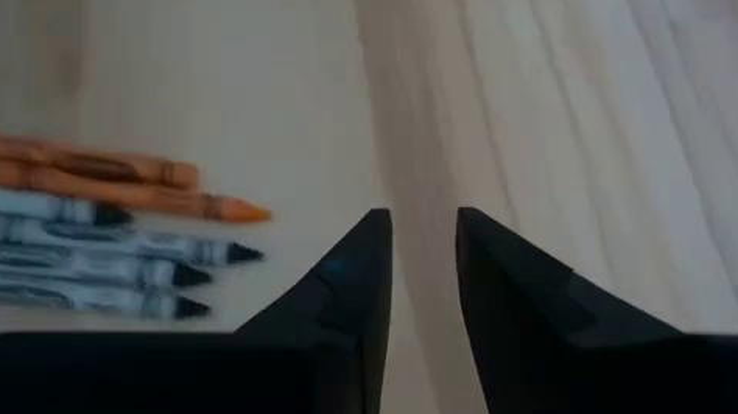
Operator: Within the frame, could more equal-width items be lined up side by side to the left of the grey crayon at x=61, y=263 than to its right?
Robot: no
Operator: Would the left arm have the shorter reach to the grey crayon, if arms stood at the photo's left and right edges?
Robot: yes
